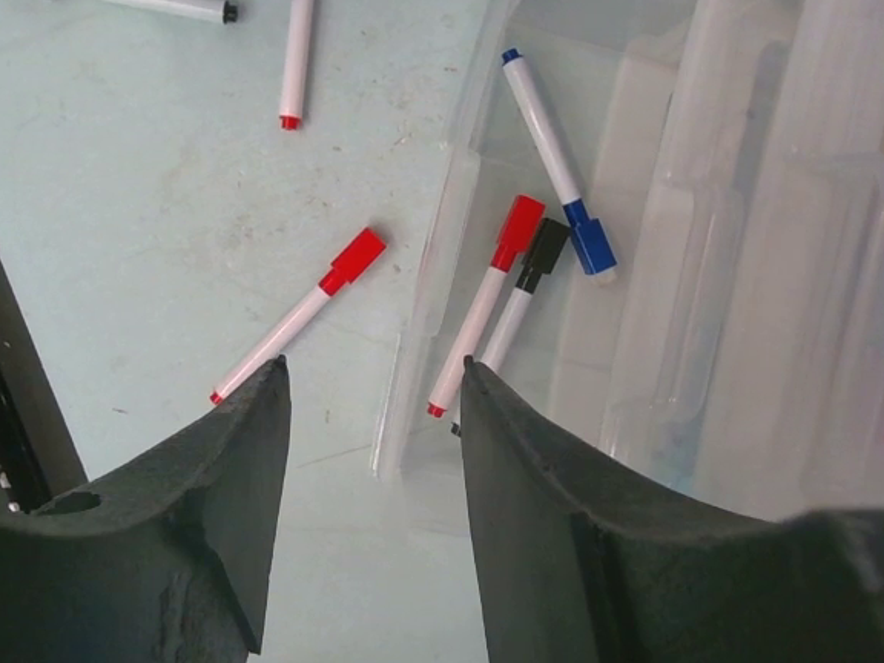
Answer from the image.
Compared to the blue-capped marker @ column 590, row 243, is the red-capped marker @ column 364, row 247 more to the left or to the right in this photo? Left.
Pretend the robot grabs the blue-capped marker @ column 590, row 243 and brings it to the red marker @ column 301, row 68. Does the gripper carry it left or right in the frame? Left.
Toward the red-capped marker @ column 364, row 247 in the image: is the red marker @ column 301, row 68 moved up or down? Down.
